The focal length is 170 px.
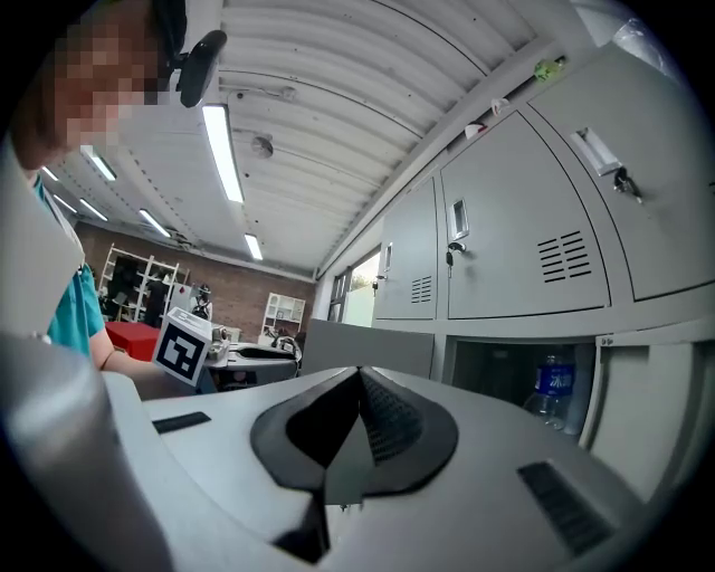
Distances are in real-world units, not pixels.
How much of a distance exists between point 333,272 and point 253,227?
6.381 ft

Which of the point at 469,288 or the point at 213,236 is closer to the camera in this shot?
the point at 469,288

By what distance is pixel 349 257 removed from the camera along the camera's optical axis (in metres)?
3.10

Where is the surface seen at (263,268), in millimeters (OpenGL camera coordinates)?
(-2440, 392, -3914)

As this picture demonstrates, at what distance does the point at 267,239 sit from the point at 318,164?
7.415ft

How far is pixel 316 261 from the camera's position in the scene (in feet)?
13.32

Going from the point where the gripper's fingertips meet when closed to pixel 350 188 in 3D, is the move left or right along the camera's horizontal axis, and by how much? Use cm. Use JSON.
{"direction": "left", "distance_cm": 10.7}

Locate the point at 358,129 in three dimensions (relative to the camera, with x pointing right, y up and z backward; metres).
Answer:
(-0.015, 1.341, -1.154)

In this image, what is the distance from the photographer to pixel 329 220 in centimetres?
251.9

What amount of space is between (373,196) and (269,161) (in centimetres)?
128.1

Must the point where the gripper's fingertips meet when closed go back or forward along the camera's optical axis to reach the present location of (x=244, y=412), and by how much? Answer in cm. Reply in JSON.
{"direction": "back", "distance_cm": 6.4}

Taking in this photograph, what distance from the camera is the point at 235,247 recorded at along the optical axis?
11.702ft

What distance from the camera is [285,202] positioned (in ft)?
7.16

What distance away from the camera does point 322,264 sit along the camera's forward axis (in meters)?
4.14

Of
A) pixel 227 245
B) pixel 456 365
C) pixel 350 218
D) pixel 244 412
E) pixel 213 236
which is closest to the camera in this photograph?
pixel 244 412

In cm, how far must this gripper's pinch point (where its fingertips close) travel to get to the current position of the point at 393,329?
37.7

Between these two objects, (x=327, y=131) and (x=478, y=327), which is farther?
(x=327, y=131)

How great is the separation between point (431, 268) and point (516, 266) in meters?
0.19

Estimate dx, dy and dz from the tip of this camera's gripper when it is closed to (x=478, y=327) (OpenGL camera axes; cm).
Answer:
(20.5, -2.0, -13.6)

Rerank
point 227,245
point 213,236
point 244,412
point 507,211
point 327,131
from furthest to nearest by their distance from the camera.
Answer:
1. point 227,245
2. point 213,236
3. point 327,131
4. point 507,211
5. point 244,412

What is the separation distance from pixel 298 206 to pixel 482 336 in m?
2.58

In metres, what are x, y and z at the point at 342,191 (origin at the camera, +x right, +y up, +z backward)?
(-0.214, 1.141, -1.920)

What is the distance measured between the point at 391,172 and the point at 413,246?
1545 millimetres

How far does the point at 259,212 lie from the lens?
241.0cm

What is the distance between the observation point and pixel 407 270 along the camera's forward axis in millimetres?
470

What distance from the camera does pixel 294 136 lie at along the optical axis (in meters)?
1.25
